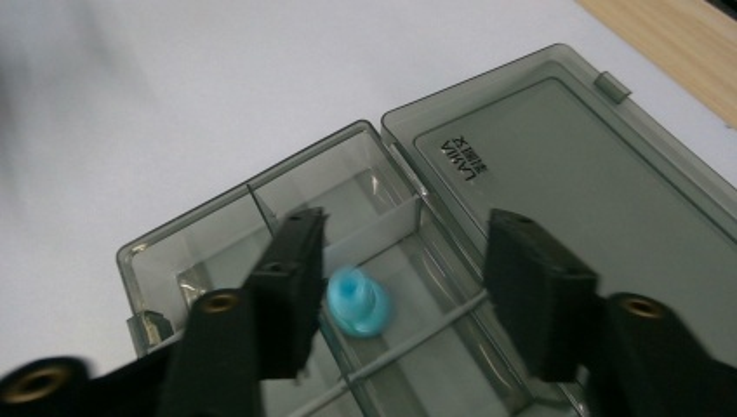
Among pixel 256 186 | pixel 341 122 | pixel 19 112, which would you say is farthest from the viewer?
pixel 19 112

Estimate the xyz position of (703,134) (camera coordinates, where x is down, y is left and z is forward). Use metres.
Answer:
(-0.041, -0.188, 0.211)

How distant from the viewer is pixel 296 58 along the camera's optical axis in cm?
25.9

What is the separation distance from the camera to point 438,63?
246mm

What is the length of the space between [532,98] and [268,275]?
0.206m

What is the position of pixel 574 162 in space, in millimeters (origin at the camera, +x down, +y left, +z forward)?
(-25, -113, 207)

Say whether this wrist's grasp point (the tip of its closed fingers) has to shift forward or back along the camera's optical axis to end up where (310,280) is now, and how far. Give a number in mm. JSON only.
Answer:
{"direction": "back", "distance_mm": 31}

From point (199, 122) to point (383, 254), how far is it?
0.150m

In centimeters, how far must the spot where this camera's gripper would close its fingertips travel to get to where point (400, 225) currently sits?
6.7

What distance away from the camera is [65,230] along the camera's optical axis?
220mm

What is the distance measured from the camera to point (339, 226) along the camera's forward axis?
205 mm

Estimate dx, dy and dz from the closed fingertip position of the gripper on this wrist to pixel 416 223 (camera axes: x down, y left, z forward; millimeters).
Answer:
(1, -15, 77)

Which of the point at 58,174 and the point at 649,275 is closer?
the point at 649,275

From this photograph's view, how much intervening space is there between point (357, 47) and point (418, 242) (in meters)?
0.145

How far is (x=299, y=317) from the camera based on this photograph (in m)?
0.073

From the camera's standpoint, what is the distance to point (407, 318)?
0.182 m

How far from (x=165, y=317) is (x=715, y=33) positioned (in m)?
0.389

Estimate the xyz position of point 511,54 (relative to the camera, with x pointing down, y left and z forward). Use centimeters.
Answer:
(-9.9, -9.3, 24.3)

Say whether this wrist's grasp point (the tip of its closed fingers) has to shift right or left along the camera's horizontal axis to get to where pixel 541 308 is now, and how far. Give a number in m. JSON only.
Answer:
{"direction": "right", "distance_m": 0.026}

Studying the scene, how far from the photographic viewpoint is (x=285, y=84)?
0.821 ft

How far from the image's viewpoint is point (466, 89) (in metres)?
0.212

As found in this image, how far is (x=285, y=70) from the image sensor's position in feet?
0.838

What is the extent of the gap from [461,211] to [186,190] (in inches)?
6.25

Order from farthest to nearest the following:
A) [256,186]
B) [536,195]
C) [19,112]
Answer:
[19,112] → [536,195] → [256,186]

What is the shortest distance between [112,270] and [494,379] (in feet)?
0.677

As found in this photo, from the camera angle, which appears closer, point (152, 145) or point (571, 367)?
point (571, 367)
